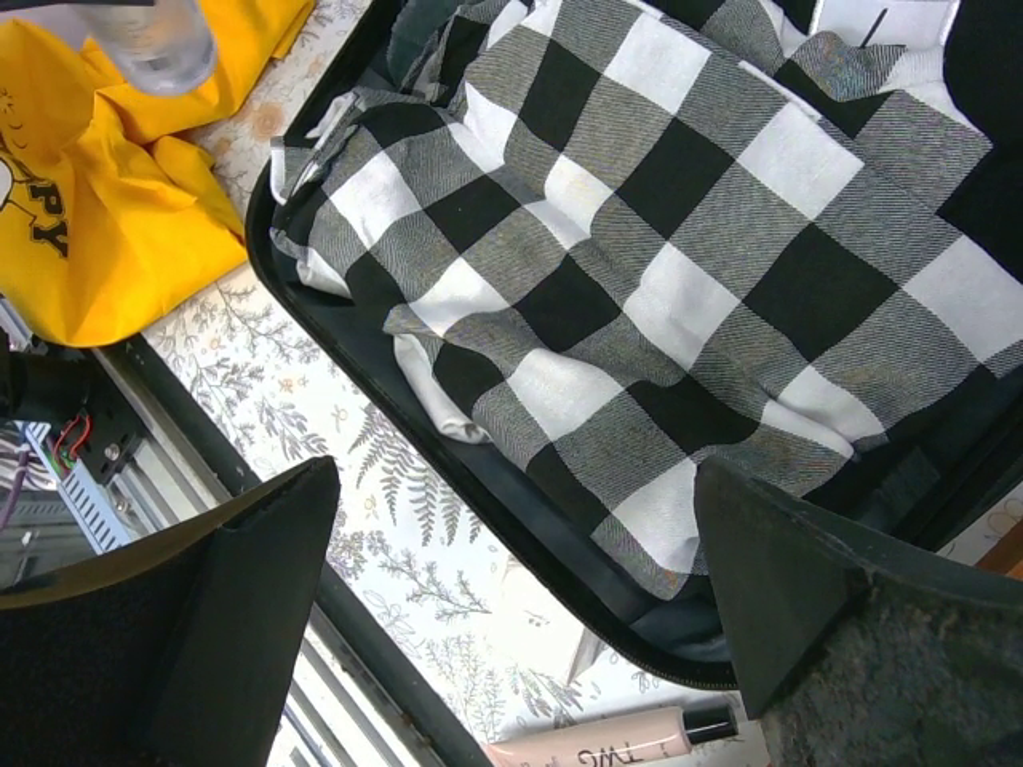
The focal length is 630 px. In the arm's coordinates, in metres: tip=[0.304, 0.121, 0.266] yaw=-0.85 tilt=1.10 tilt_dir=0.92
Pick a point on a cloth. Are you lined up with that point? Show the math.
Cloth: pixel (656, 270)
Where the gripper would land, going straight down: (621, 485)
Offset right in the picture ≈ 0.017 m
Offset up in the picture ≈ 0.089 m
Picture right, in the arm's axes = (cos(yaw), sin(yaw)) = (cos(-0.85), sin(-0.85)) = (0.660, -0.751)
Picture up, in the arm's axes = (-sin(yaw), cos(yaw)) = (0.751, 0.660)
Move = offset right · picture right + offset up · picture up = 0.017 · (0.660, -0.751) + 0.089 · (0.751, 0.660) = (0.078, 0.046) m
Target = tip + move = (0.304, 0.121) + (0.078, 0.046) = (0.382, 0.167) m
Length of the move = √(0.078² + 0.046²) = 0.091 m
Lined up (within 0.02 m)? 0.091 ≥ 0.02, so no
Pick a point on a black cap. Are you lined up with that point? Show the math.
Black cap: pixel (705, 726)
Where the gripper would land, going straight down: (621, 485)
Offset right in the picture ≈ 0.012 m
Offset up in the picture ≈ -0.127 m
Picture right, in the arm's axes = (cos(yaw), sin(yaw)) = (cos(-0.85), sin(-0.85)) = (0.660, -0.751)
Picture up, in the arm's axes = (-sin(yaw), cos(yaw)) = (0.751, 0.660)
Move = offset right · picture right + offset up · picture up = 0.012 · (0.660, -0.751) + (-0.127) · (0.751, 0.660) = (-0.087, -0.093) m
Target = tip + move = (0.304, 0.121) + (-0.087, -0.093) = (0.217, 0.028) m
Length of the move = √((-0.087)² + (-0.093)²) = 0.127 m
Lined up (within 0.02 m)? 0.127 ≥ 0.02, so no
